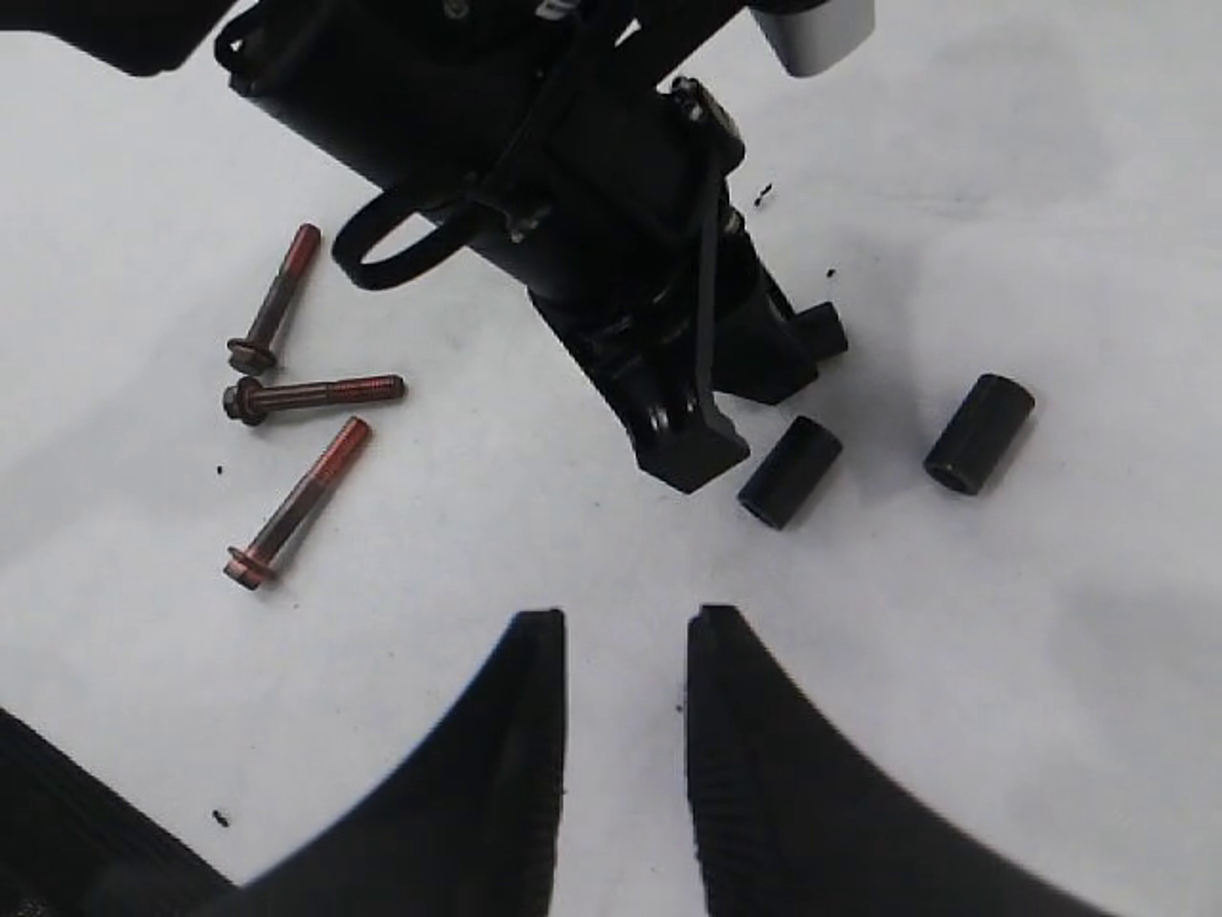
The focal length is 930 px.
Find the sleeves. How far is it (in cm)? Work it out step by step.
Position in the image: (793, 472)
Edge pixels: (756, 518), (824, 428)
Size in pixels = sqrt((824 - 756)**2 + (518 - 428)**2) = 113 px
Physical size ~ 3.6 cm
Distance = focal length * physical size / size in pixels = 930 * 3.6 / 113 = 29.6 cm
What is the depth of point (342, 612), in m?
0.339
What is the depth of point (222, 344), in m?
0.413
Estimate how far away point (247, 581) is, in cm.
34.3
